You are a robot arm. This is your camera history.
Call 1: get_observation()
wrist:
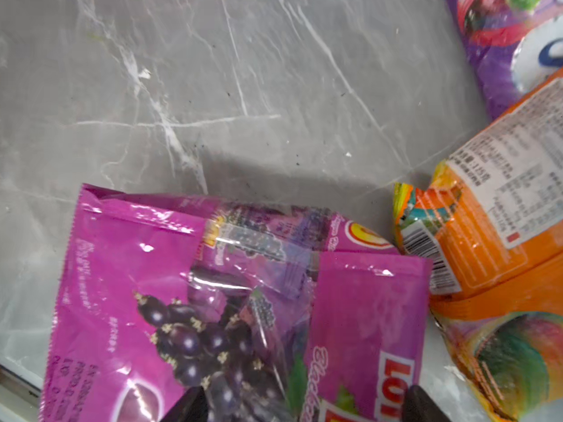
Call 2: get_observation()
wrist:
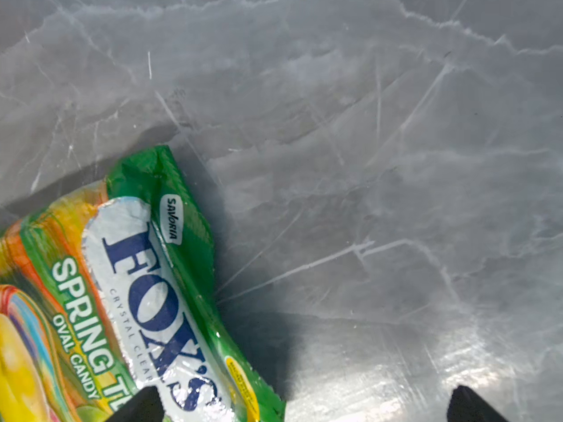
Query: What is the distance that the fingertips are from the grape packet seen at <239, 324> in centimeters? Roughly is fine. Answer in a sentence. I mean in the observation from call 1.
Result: The distance from the fingertips to the grape packet seen at <239, 324> is 4 centimeters.
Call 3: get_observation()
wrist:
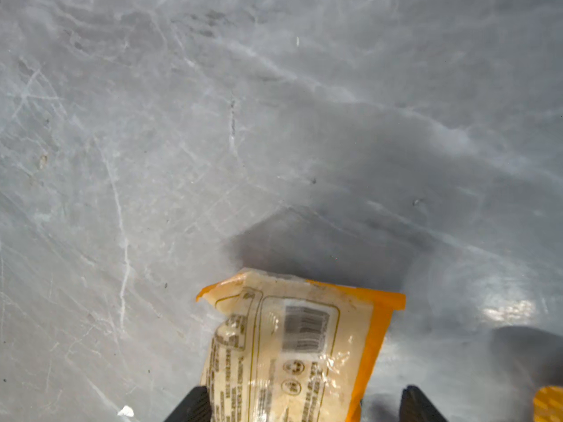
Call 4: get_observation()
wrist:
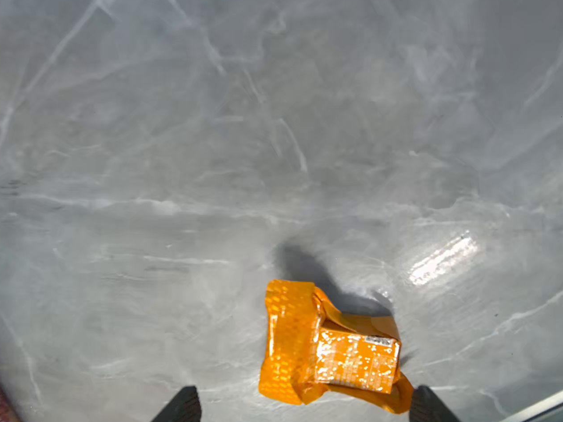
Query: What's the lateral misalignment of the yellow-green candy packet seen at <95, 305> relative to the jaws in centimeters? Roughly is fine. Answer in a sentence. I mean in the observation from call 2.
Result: The lateral shift required before the jaws line up with the yellow-green candy packet seen at <95, 305> is 9 centimeters to the left.
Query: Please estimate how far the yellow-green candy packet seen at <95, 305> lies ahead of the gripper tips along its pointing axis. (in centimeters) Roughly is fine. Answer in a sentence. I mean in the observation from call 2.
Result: The approach-axis offset between the TCP and the yellow-green candy packet seen at <95, 305> is 4 centimeters.
